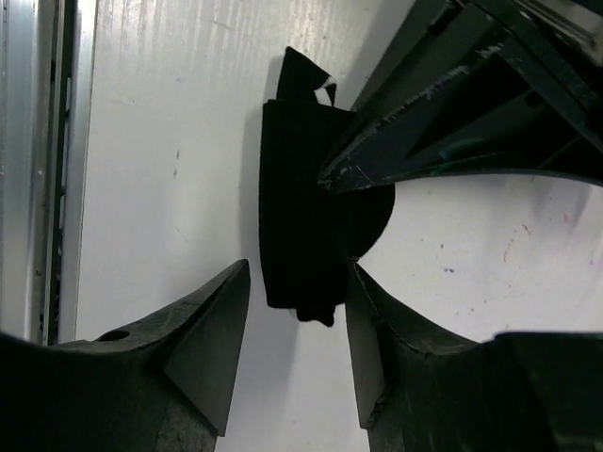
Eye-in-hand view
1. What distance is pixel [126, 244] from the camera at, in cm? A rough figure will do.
Around 16 cm.
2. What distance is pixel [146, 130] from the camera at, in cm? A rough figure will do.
Around 15 cm.
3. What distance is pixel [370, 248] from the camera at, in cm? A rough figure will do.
Around 18 cm.
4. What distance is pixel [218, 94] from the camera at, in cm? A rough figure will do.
Around 15 cm.
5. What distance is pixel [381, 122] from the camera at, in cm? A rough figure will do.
Around 13 cm.
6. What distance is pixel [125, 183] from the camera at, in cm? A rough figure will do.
Around 15 cm.
